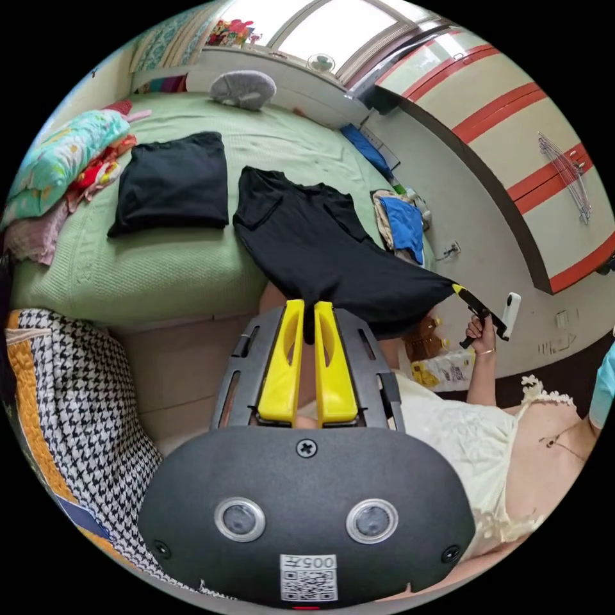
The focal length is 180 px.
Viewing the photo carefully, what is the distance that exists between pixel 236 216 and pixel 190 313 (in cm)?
24.0

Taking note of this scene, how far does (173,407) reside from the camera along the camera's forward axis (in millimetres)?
502

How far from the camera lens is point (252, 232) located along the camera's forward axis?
0.35 meters

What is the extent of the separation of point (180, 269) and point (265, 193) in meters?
0.28

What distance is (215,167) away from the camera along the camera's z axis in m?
0.34

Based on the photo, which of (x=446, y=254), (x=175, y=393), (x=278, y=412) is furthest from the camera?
(x=446, y=254)

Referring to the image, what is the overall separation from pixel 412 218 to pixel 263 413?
0.90 metres

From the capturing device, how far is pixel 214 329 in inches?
26.45

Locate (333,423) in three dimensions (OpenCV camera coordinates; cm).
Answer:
(0.9, 4.4, 6.2)

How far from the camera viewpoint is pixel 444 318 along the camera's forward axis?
1.15 metres

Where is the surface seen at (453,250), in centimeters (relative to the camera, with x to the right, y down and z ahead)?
(102.6, -43.1, 101.1)

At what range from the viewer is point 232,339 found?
0.70 meters

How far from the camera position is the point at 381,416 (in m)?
0.06

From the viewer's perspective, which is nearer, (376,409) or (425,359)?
(376,409)

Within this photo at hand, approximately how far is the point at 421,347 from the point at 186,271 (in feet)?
4.88

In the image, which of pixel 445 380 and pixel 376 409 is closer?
pixel 376 409

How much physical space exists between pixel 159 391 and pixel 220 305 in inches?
19.25

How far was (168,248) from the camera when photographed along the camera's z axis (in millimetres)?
280

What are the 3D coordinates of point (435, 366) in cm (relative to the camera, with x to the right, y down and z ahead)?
(93.8, 42.0, 113.4)

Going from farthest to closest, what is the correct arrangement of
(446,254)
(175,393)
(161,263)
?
(446,254) > (175,393) > (161,263)

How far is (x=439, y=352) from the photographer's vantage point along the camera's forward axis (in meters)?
1.15

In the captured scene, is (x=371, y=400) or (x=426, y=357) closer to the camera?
(x=371, y=400)

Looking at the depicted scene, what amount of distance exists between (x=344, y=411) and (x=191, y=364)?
729 mm
